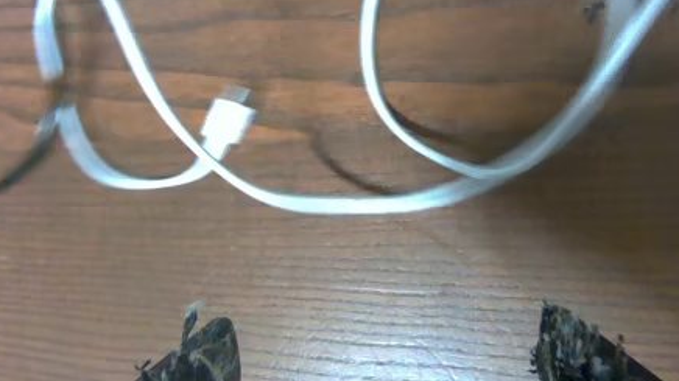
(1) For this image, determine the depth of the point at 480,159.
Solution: The depth is 6.8 inches.
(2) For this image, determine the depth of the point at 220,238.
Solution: The depth is 8.2 inches.
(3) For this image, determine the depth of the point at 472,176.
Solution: The depth is 6.8 inches.
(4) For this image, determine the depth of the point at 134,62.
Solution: The depth is 9.1 inches.
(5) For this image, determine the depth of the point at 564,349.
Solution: The depth is 3.4 inches.
